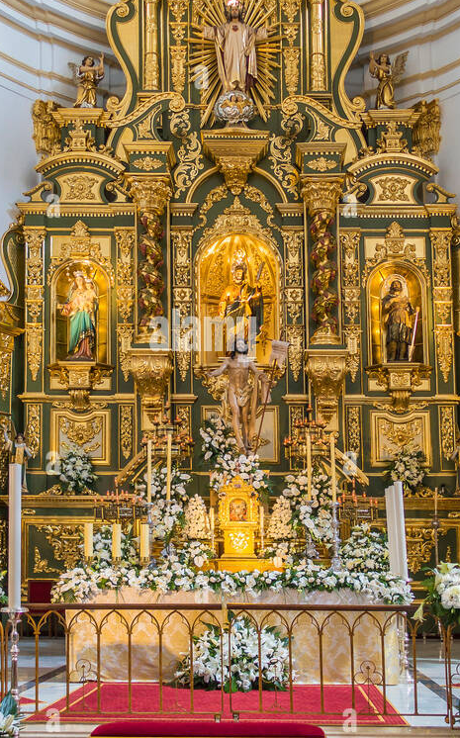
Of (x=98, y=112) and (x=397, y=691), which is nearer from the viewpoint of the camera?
(x=397, y=691)

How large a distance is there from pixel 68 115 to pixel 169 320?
161 inches

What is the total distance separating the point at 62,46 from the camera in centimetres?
1933

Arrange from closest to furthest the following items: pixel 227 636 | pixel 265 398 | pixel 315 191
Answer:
pixel 227 636 < pixel 265 398 < pixel 315 191

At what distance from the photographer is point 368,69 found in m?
19.4

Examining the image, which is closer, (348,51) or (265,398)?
(265,398)

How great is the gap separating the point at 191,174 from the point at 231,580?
374 inches

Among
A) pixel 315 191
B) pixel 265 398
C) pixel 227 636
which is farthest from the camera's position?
pixel 315 191

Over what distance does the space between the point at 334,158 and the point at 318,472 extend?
5.12 m

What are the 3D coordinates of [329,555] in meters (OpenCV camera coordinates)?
(1.31, 2.45, 13.86)

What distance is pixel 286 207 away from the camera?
17564 millimetres

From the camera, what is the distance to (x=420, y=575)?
53.6ft

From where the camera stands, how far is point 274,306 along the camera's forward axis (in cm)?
1748

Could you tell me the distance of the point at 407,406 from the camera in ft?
56.4

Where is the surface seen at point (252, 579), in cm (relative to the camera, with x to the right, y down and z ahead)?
(21, 197, 987)

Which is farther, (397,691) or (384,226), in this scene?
(384,226)

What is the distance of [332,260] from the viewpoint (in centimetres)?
1718

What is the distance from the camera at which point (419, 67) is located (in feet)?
62.7

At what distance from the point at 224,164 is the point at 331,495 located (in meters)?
5.99

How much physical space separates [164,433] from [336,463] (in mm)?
2782

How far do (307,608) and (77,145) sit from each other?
12.3m

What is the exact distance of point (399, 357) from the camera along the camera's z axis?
17143 mm

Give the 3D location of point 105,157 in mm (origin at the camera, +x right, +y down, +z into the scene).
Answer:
(-2089, -3536, 17621)
